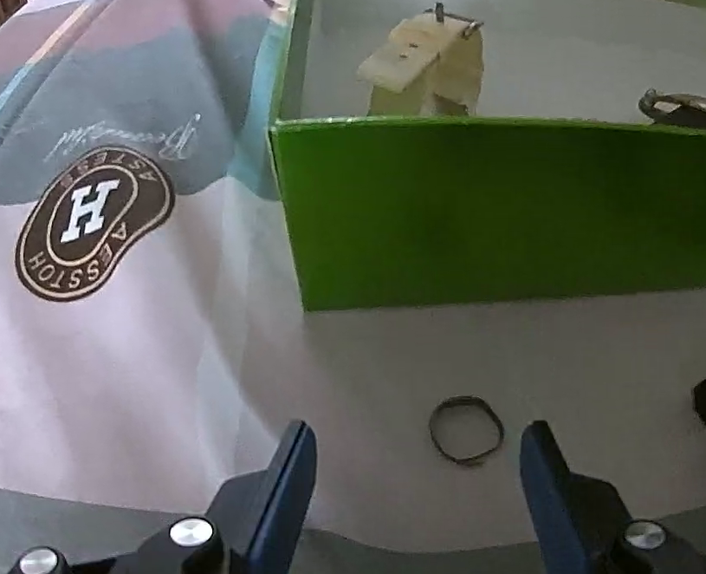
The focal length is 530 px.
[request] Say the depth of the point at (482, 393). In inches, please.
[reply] About 6 inches
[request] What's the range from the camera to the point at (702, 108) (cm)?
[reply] About 18 centimeters
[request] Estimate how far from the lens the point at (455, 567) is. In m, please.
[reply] About 0.12 meters
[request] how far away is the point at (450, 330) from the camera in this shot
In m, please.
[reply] About 0.17 meters
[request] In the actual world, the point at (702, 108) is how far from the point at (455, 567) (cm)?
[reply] About 20 centimeters
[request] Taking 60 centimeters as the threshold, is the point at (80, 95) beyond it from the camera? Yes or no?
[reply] No
